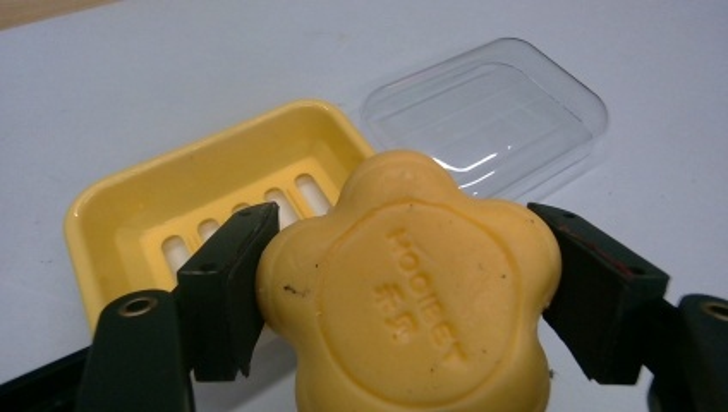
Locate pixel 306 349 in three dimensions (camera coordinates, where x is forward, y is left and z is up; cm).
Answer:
(6.7, 1.0, -2.6)

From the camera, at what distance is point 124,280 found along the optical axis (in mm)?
156

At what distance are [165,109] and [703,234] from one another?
1.036 ft

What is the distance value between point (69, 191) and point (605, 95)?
0.332 metres

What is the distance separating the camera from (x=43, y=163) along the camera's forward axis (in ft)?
0.675

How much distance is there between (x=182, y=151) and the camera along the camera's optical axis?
16.8cm

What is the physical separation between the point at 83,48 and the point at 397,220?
29.6 centimetres

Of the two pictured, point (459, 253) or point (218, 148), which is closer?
point (459, 253)

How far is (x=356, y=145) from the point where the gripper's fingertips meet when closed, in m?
0.072

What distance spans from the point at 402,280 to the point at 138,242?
0.502 ft

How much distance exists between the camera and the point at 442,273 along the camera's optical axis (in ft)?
0.215

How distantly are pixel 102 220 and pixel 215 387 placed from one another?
0.086 metres

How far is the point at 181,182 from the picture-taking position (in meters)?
0.174

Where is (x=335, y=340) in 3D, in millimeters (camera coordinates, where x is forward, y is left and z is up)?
(65, 5, -23)

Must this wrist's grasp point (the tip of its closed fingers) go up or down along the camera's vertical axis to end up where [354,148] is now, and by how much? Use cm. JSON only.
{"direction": "up", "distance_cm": 3.5}

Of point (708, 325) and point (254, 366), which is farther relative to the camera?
point (254, 366)

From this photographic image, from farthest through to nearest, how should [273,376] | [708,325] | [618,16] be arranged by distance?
[618,16] → [273,376] → [708,325]

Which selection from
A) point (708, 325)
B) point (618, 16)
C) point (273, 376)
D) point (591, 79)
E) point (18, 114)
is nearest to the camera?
point (708, 325)

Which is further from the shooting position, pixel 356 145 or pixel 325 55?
pixel 325 55

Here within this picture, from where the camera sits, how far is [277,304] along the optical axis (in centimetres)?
7.0

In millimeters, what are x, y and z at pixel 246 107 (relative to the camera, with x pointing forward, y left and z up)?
(233, 74, 62)

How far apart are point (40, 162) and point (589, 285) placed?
0.265 meters

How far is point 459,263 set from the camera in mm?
66

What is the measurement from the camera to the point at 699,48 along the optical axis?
281 mm

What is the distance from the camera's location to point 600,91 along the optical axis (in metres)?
0.252

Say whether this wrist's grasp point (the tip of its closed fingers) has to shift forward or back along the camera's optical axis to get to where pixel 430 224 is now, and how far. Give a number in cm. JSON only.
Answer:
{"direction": "back", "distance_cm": 4.6}

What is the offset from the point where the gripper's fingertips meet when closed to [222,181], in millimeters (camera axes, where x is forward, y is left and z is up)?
(72, 80, 20)
